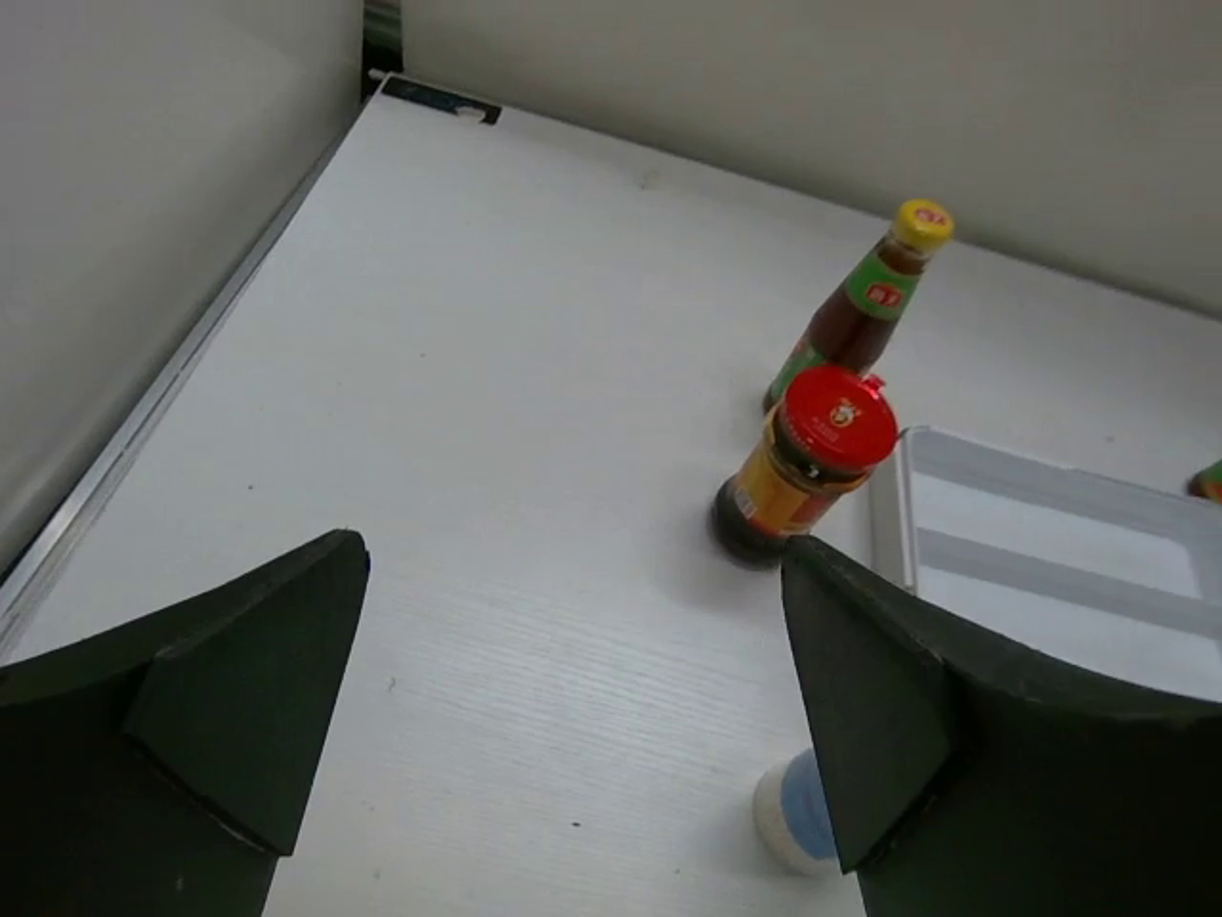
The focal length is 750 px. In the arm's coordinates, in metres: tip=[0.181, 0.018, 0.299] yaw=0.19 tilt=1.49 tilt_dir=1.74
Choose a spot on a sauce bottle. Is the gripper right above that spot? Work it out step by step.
Sauce bottle: pixel (850, 329)
Spot straight below the gripper: (456, 813)
Gap right in the picture ~ 0.210 m
Gap up in the picture ~ 0.273 m
Picture right, in the arm's axes = (cos(yaw), sin(yaw)) = (cos(0.19), sin(0.19)) = (0.982, 0.189)
Picture up, in the arm's axes = (-sin(yaw), cos(yaw)) = (-0.189, 0.982)
Move = gap right * picture right + gap up * picture up = 0.210 * (0.982, 0.189) + 0.273 * (-0.189, 0.982) = (0.155, 0.308) m
New position = tip + move = (0.181, 0.018) + (0.155, 0.308) = (0.336, 0.326) m
Distance to move = sqrt(0.155**2 + 0.308**2) = 0.345 m
Lined up (within 0.02 m)? 0.345 >= 0.02, so no
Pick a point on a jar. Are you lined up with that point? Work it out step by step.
Jar: pixel (833, 428)
Spot straight below the gripper: (456, 813)
Gap right in the picture ~ 0.167 m
Gap up in the picture ~ 0.171 m
Picture right, in the arm's axes = (cos(yaw), sin(yaw)) = (cos(0.19), sin(0.19)) = (0.982, 0.189)
Picture up, in the arm's axes = (-sin(yaw), cos(yaw)) = (-0.189, 0.982)
Move = gap right * picture right + gap up * picture up = 0.167 * (0.982, 0.189) + 0.171 * (-0.189, 0.982) = (0.132, 0.199) m
New position = tip + move = (0.181, 0.018) + (0.132, 0.199) = (0.313, 0.217) m
Distance to move = sqrt(0.132**2 + 0.199**2) = 0.239 m
Lined up (within 0.02 m)? 0.239 >= 0.02, so no
